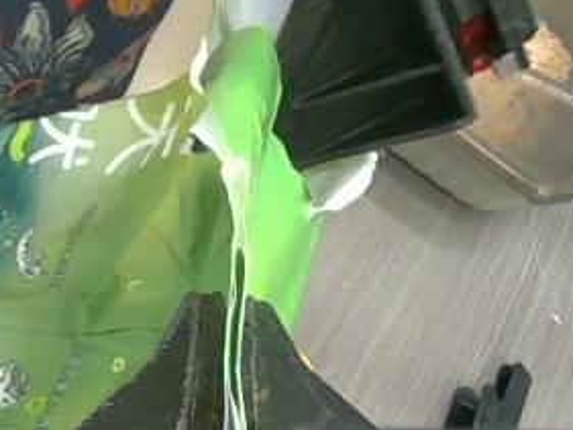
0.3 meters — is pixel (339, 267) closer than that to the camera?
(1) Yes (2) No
2

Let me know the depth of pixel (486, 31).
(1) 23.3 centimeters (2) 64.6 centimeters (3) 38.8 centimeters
1

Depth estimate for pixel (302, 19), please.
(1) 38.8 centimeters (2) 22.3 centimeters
2

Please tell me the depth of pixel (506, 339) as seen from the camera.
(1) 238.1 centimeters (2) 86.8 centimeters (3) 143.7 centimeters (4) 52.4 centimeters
4

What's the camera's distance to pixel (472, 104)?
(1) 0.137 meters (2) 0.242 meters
2

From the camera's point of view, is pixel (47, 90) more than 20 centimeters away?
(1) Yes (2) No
1

